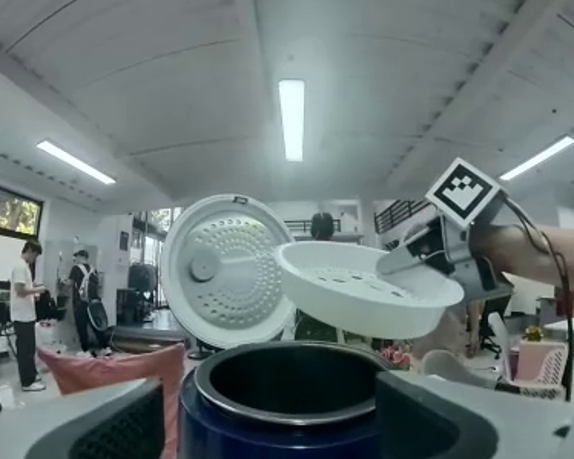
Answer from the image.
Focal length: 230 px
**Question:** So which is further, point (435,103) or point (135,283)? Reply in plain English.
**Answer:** Point (135,283) is further.

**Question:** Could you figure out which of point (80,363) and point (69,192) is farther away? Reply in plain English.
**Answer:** It's point (69,192).

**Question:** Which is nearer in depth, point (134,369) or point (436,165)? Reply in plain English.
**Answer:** Point (134,369) is nearer.

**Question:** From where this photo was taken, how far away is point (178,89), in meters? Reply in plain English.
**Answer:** The camera is 1.93 metres from point (178,89).

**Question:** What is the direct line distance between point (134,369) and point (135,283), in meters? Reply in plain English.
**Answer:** I'd say 4.87 metres.

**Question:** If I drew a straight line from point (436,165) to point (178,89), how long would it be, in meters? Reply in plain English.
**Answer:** My estimate is 3.63 metres.

